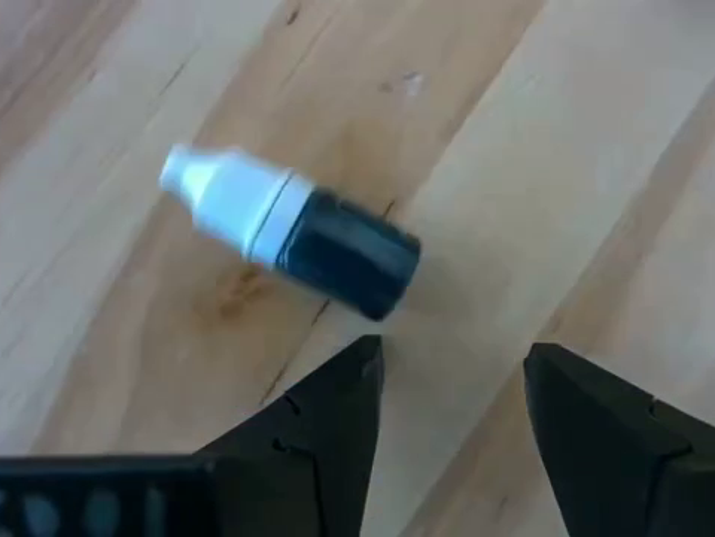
### Can I get the width of the white cap seen at [243, 194]?
about 16 millimeters

### What distance is the white cap seen at [243, 194] from the camera at?
about 86 millimeters

